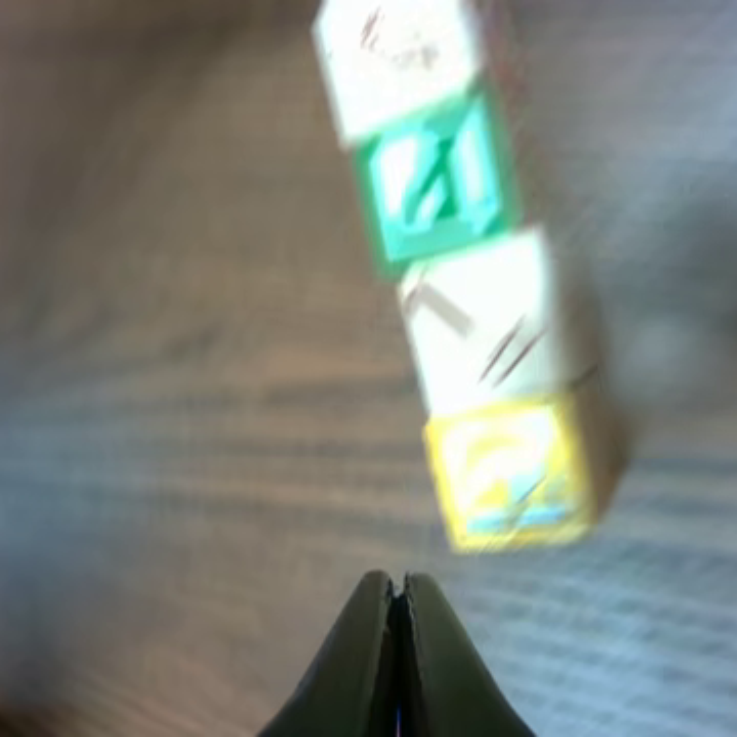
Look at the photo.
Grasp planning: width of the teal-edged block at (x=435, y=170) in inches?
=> 1.3 inches
